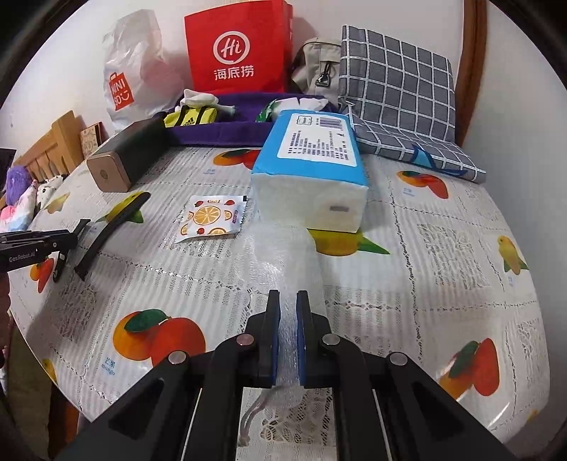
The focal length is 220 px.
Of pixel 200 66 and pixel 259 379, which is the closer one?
pixel 259 379

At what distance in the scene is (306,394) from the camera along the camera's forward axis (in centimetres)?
10.7

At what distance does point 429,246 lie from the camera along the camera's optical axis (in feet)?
0.591

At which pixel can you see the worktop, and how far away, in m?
[442, 256], 0.173 m

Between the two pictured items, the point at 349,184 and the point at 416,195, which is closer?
the point at 349,184

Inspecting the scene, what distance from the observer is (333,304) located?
0.147 meters

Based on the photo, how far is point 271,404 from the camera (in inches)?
3.66

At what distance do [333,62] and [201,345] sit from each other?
20.20 inches

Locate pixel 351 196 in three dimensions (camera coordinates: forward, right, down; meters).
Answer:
(0.158, 0.048, -0.034)

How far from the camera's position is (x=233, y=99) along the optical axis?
1.339 feet

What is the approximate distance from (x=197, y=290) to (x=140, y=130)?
10.16 inches

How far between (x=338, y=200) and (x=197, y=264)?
12.3 centimetres

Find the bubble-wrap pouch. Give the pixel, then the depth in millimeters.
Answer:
[284,256], 140 millimeters

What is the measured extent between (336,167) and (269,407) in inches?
6.61

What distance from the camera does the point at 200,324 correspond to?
136mm

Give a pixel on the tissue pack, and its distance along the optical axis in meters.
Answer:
[312, 177], 0.151 meters

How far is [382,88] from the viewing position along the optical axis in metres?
0.310

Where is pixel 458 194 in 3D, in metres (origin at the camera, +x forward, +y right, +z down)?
(0.243, 0.249, -0.068)

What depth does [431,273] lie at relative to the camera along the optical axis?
161mm

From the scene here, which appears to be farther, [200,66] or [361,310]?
[200,66]
